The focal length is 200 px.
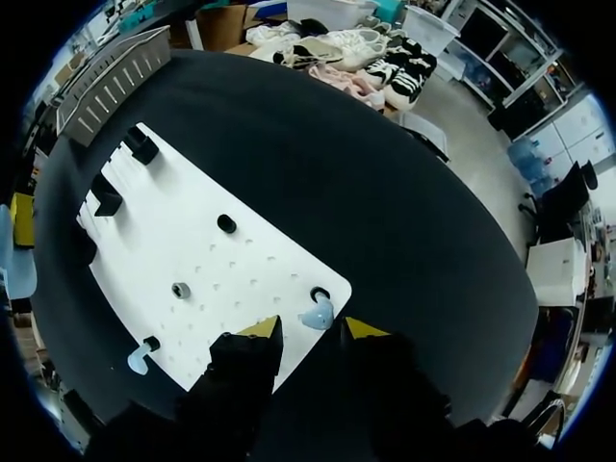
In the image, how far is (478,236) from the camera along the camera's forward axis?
0.173m

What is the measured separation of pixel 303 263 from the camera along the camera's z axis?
13.9 centimetres

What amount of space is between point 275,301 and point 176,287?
0.073 metres

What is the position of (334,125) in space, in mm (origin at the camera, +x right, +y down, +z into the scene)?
(21, -112, 172)

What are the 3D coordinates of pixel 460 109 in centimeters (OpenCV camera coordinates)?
(151.9, -136.0, 132.5)

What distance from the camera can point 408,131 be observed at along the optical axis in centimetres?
91.9

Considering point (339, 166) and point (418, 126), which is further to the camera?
point (418, 126)

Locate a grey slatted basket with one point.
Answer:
[115, 71]

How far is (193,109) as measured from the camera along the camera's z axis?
0.162 metres

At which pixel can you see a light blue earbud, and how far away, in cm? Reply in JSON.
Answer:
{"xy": [316, 312], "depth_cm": 10.7}

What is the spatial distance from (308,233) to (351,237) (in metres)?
0.034

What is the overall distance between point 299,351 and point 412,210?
0.491 feet

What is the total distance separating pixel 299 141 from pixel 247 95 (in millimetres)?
90

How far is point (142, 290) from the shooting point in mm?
121

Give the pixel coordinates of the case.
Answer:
(19,265)

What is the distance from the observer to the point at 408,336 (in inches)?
5.76

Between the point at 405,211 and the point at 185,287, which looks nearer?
the point at 185,287

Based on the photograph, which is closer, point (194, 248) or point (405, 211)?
point (194, 248)

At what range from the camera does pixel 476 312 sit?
15.8cm

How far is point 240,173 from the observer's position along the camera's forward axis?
15.4cm
